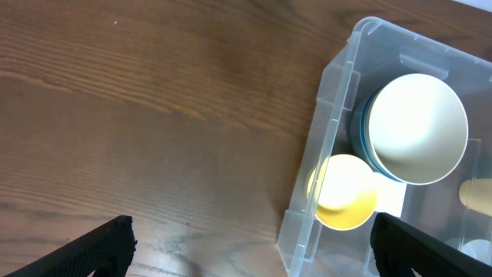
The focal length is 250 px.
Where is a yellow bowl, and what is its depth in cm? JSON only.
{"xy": [342, 215], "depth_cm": 41.9}
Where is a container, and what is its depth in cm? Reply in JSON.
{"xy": [387, 52], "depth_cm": 38.6}
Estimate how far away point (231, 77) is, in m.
0.44
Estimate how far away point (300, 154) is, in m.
0.46
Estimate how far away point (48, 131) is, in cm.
38.6
